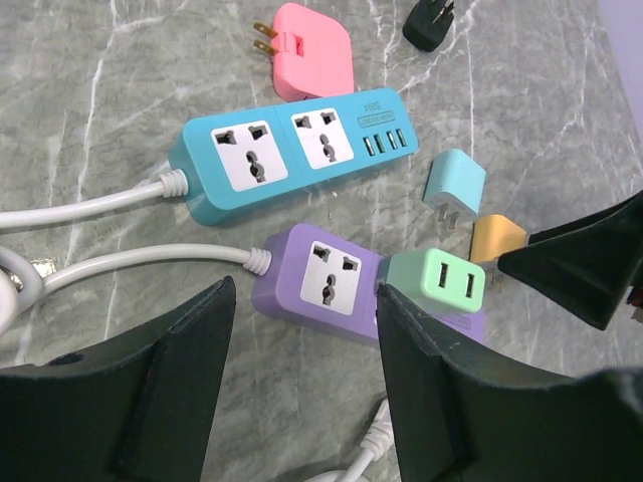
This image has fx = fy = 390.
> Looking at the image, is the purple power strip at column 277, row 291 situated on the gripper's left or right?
Should be left.
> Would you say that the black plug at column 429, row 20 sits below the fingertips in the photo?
No.
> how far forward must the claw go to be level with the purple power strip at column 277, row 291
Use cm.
Something like 2.5 centimeters.
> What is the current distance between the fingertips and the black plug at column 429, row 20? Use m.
I estimate 0.286 meters.
